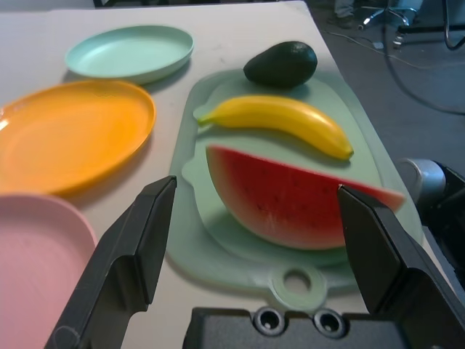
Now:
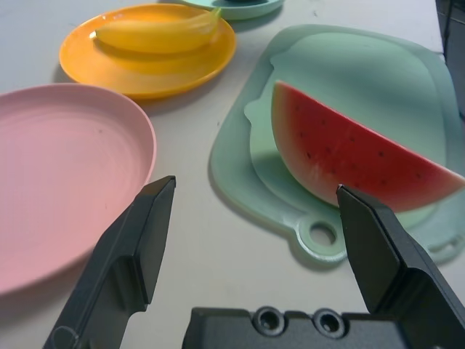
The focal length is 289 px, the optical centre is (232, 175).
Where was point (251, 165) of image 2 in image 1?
[205, 231]
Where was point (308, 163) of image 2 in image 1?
[261, 216]
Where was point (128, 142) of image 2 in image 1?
[65, 245]
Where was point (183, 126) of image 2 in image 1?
[123, 208]
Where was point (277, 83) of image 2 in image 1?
[208, 144]
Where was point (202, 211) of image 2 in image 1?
[168, 299]
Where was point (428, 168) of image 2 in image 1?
[370, 193]
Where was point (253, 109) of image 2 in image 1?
[191, 169]
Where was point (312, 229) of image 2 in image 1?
[286, 279]
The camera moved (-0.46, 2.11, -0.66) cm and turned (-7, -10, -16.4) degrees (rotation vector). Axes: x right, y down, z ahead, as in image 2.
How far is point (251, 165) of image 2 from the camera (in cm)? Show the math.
Match in image 1: (205, 231)
Lens distortion: small
Corrected for the turn = (205, 231) rotated by (7, 10, 16.4) degrees = (246, 193)
Shift in y = 193 − 165 = 28 px
Pixels from centre = 193 − 175 = 18 px
Depth = (focal length × move down − pixels from centre × move ahead) / shift = (289 × 2.11 − 18 × (-0.66)) / 28 = (609.79 − (-11.88)) / 28 = 621.67 / 28 = 22.2 cm
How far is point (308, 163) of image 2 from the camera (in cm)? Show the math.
Match in image 1: (261, 216)
Lens distortion: small
Corrected for the turn = (261, 216) rotated by (7, 10, 16.4) degrees = (304, 195)
Shift in y = 195 − 163 = 32 px
Pixels from centre = 195 − 175 = 20 px
Depth = (focal length × move down − pixels from centre × move ahead) / shift = (289 × 2.11 − 20 × (-0.66)) / 32 = (609.79 − (-13.2)) / 32 = 622.99 / 32 = 19.5 cm
